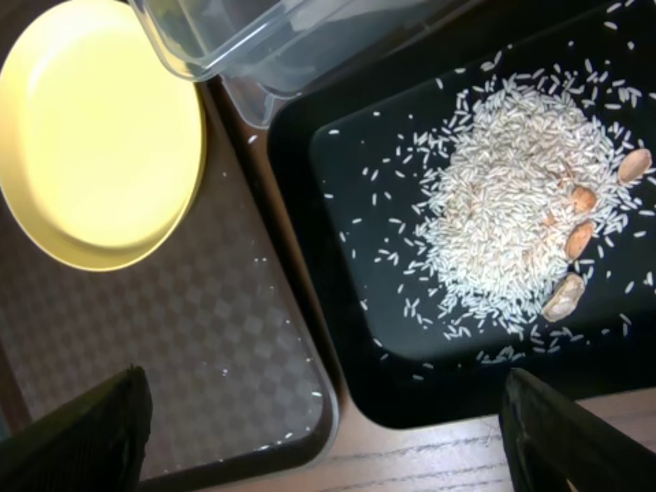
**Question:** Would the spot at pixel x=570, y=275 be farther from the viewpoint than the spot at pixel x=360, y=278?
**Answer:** no

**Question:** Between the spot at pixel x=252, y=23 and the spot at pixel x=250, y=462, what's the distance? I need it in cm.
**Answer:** 28.2 cm

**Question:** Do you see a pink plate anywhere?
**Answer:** no

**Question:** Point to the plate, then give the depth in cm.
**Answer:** x=99, y=130, 31.8 cm

